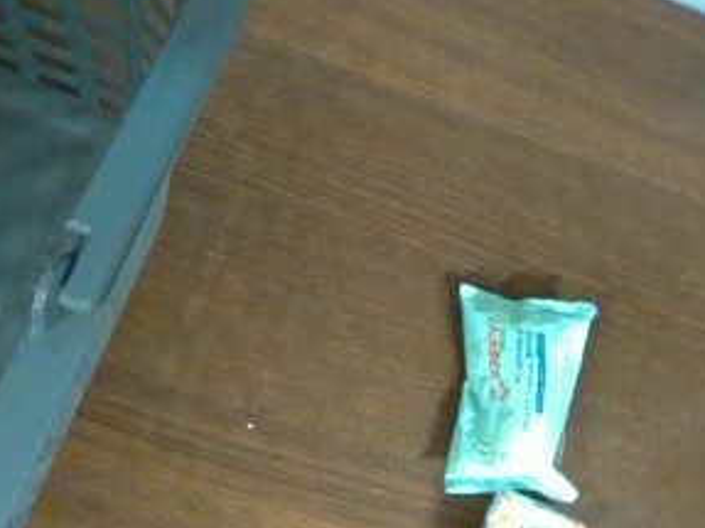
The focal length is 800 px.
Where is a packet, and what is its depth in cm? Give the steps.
Position in the image: (526, 335)
Edges: (512, 487), (527, 301)
Size in pixels = sqrt((527 - 512)^2 + (487 - 301)^2) = 187 px
Physical size: about 11.4 cm
Distance = focal length * physical size / size in pixels = 800 * 11.4 / 187 = 48.8 cm
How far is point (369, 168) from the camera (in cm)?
52.4
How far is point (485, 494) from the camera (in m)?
0.489
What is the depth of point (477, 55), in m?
0.557
